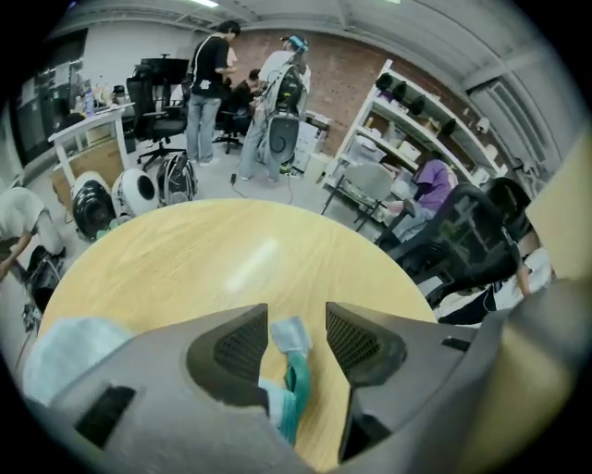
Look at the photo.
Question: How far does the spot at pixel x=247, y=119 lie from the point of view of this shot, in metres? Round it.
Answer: 1.64 m

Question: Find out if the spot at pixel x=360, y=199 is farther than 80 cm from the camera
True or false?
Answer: true

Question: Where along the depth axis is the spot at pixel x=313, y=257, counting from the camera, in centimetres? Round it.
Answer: 19 cm

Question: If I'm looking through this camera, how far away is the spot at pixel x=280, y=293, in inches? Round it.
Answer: 6 in

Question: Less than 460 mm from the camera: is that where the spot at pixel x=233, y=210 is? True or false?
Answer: true

